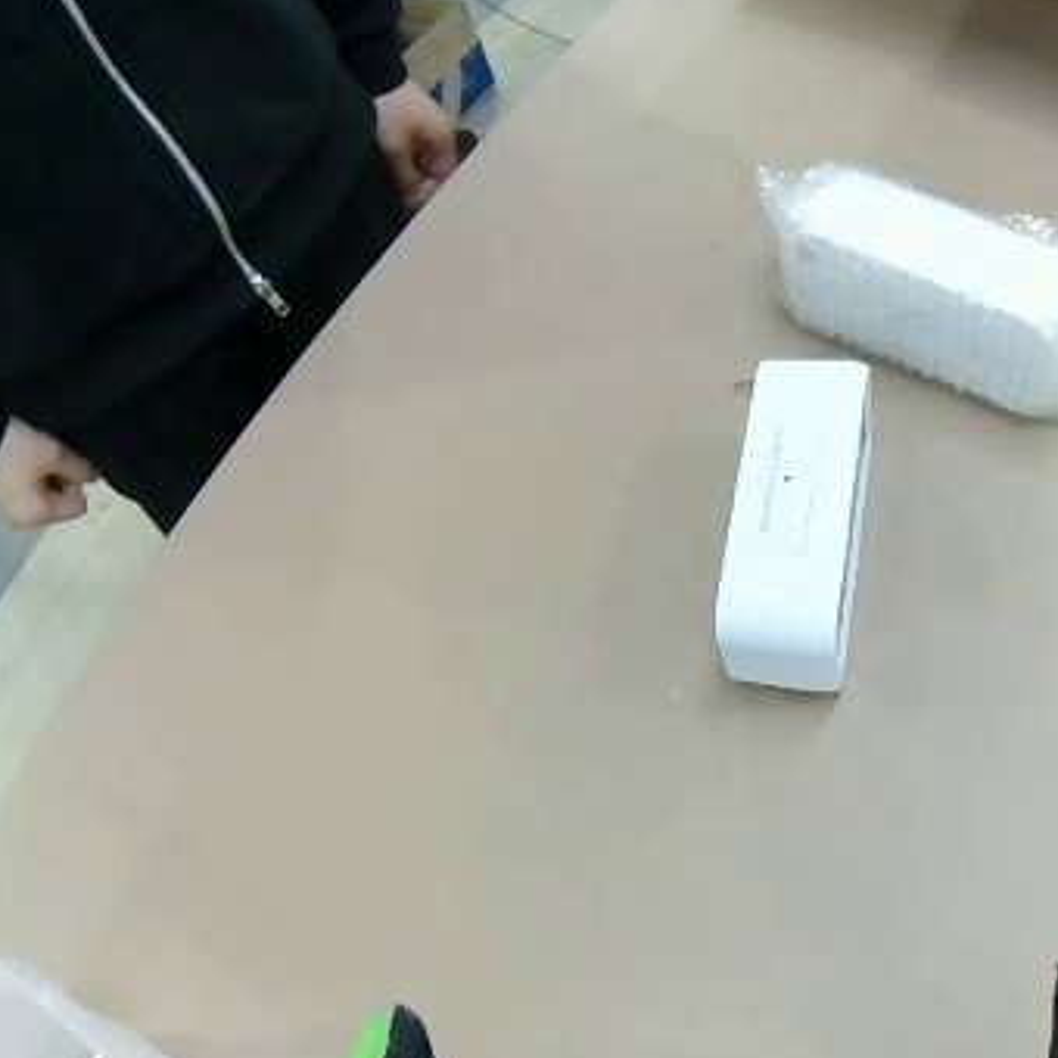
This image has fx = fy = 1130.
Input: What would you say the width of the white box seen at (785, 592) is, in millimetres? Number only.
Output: 50
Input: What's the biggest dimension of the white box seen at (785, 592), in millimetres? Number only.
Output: 139
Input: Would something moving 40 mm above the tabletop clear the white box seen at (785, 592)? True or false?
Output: false
